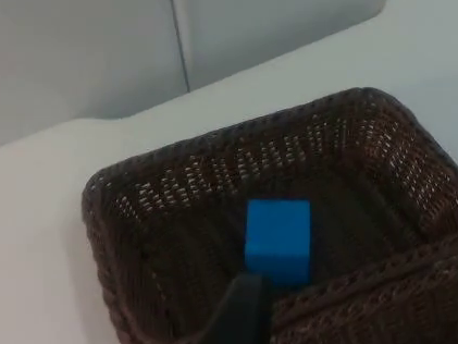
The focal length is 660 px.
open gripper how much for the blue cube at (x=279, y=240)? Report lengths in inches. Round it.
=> 2 inches.
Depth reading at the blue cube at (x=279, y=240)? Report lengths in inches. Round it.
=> 20 inches.
